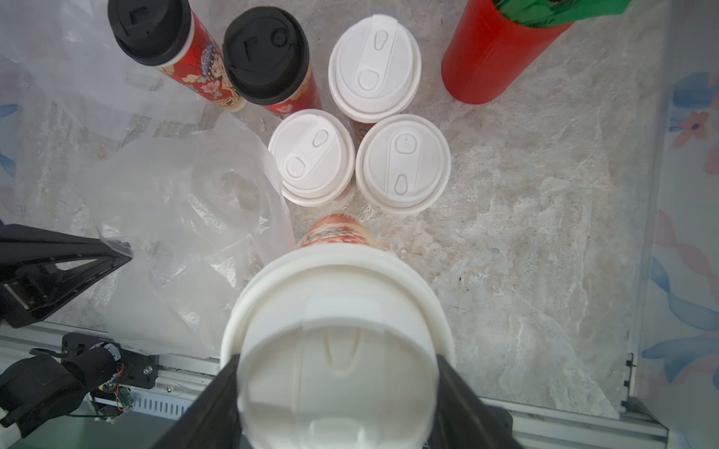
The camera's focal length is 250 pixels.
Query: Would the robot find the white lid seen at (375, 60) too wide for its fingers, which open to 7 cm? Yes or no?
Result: Yes
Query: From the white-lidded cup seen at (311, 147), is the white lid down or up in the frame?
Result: Up
